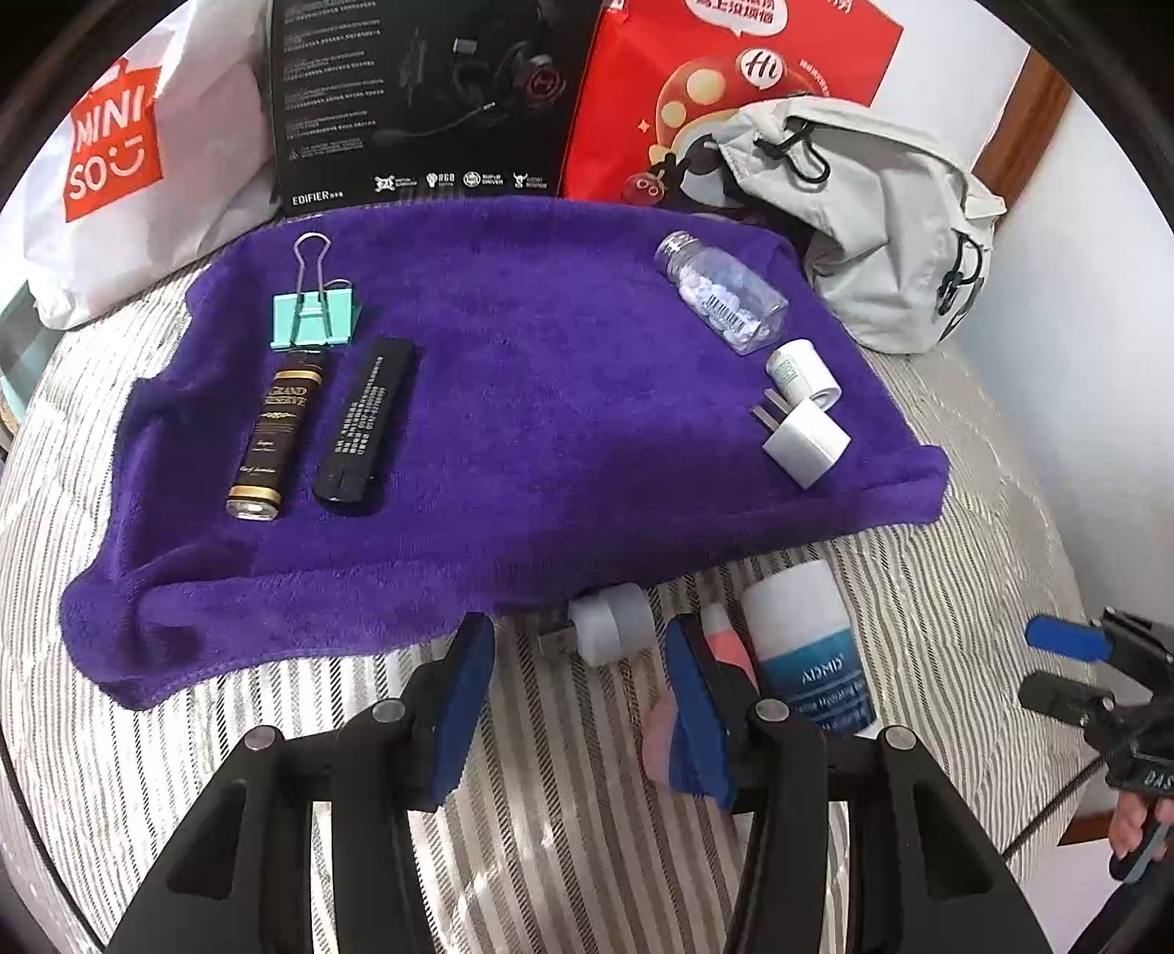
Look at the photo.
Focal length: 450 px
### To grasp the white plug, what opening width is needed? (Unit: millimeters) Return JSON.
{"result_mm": 22}

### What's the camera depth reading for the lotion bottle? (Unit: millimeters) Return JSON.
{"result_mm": 125}

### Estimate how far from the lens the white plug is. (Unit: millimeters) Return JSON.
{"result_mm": 127}

